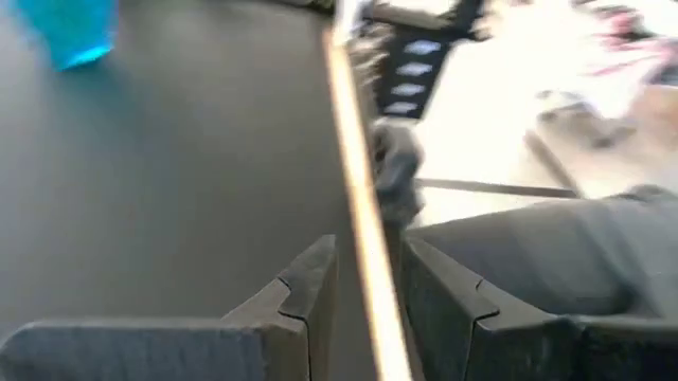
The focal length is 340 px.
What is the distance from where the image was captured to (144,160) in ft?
0.891

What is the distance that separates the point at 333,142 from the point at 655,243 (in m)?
0.449

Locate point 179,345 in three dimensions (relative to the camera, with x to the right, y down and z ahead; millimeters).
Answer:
(-16, 15, 34)

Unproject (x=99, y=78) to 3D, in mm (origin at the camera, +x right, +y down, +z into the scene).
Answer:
(-240, -114, 338)

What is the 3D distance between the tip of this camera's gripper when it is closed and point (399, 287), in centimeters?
13.4

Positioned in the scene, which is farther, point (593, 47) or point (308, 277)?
point (593, 47)

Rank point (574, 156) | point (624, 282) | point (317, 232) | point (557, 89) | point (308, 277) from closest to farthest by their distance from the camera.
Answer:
1. point (308, 277)
2. point (317, 232)
3. point (624, 282)
4. point (574, 156)
5. point (557, 89)

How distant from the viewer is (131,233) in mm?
223

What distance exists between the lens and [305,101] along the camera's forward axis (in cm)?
38.4

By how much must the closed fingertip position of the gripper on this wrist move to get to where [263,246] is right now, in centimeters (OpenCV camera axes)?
(-6.4, 1.7, 12.6)

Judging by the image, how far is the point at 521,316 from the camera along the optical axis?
5.9cm

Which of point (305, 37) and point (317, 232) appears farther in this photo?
point (305, 37)

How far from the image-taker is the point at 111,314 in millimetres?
184

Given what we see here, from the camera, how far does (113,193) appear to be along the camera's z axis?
24.3cm

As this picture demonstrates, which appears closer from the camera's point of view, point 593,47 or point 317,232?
point 317,232

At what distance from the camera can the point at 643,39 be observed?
6.407 feet

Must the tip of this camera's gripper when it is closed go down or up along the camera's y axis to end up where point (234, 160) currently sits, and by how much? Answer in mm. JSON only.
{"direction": "up", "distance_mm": 47}

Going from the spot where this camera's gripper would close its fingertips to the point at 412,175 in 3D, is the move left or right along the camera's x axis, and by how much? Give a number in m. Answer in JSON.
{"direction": "right", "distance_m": 0.044}

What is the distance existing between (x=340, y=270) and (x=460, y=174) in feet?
5.358

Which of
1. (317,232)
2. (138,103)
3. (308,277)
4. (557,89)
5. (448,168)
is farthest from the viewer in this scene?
(557,89)

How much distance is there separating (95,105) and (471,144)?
76.45 inches

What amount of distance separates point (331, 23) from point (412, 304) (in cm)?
57.9

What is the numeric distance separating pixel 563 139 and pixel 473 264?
219.6cm

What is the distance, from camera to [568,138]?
89.97 inches

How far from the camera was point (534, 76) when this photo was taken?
2.595 metres

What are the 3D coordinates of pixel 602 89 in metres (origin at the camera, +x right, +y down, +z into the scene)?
(1.671, -0.667, 2.174)

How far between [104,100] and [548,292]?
57.7cm
